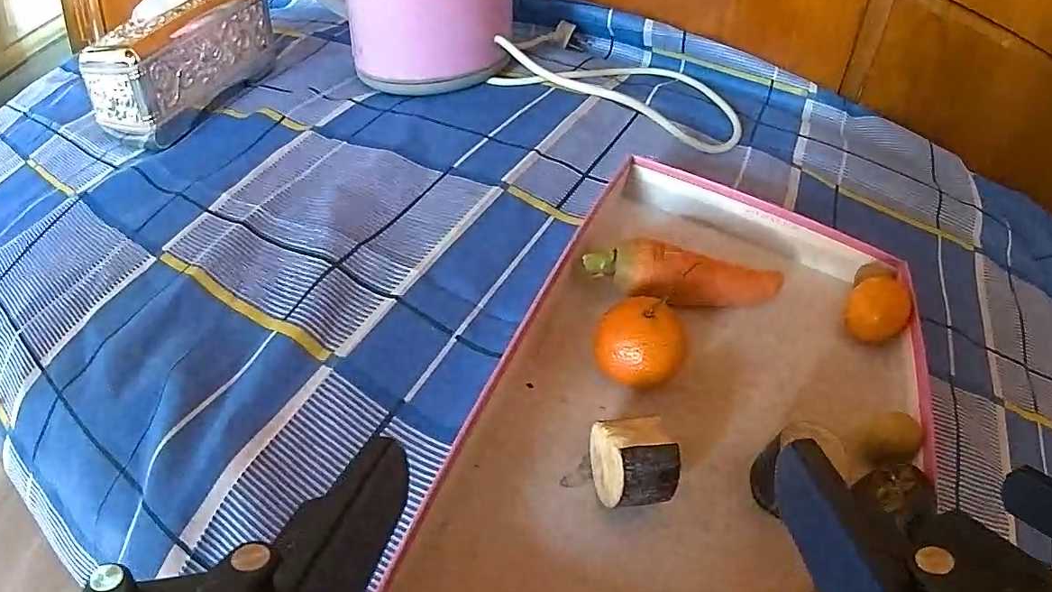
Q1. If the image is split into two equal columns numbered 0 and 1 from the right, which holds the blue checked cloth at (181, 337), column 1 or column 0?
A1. Column 1.

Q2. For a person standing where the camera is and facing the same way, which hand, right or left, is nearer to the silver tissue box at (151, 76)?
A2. Left.

